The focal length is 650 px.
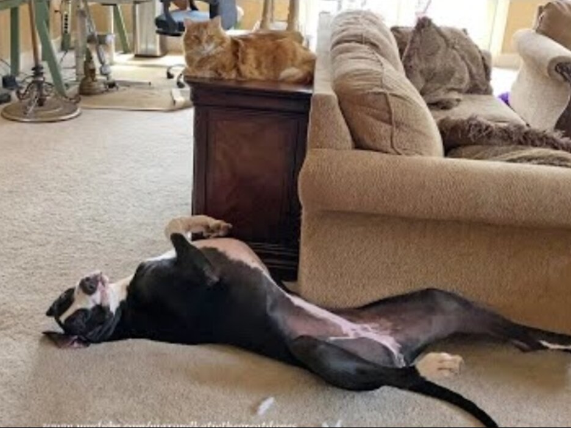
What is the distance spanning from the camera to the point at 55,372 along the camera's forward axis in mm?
1662

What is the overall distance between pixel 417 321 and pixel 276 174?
0.66 m

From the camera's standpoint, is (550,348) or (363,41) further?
(363,41)

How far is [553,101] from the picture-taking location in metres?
3.41

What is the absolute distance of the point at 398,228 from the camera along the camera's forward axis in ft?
5.86

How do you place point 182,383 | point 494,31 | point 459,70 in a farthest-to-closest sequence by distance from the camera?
point 494,31 → point 459,70 → point 182,383

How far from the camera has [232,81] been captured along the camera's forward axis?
2108 millimetres

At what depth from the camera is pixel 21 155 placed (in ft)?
10.7

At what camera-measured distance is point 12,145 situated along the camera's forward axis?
3.41 m

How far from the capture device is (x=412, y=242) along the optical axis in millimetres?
1798

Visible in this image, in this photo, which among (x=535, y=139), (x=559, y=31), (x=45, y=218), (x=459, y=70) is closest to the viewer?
(x=535, y=139)

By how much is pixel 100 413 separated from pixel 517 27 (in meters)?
5.69

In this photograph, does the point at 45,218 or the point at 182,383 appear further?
the point at 45,218

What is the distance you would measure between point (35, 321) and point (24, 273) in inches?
12.6

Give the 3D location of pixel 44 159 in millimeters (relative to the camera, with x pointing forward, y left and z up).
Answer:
(3224, 1191, 271)

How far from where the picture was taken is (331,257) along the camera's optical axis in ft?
6.02

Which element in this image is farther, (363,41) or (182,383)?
(363,41)

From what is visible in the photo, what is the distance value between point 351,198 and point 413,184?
0.16 metres

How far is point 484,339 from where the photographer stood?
189 centimetres

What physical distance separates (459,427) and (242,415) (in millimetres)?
513

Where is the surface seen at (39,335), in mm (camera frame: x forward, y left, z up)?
(1822, 687, -341)

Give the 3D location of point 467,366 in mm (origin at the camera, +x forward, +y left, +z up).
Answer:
(1788, -496, -415)

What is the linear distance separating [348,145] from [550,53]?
6.87 feet
